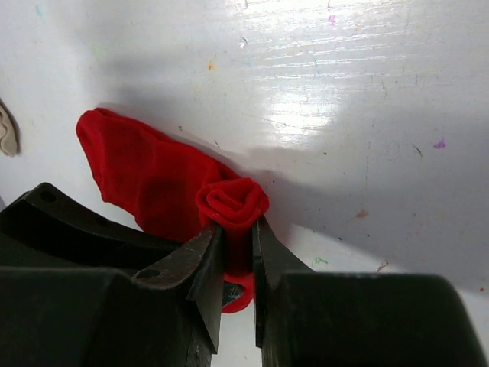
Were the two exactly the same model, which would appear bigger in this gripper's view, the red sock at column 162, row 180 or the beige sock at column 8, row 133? the red sock
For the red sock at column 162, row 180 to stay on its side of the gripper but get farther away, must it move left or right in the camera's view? left
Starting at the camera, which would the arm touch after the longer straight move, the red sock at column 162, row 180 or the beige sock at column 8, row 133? the beige sock
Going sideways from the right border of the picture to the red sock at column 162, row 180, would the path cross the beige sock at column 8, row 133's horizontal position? no
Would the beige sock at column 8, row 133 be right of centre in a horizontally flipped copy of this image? yes
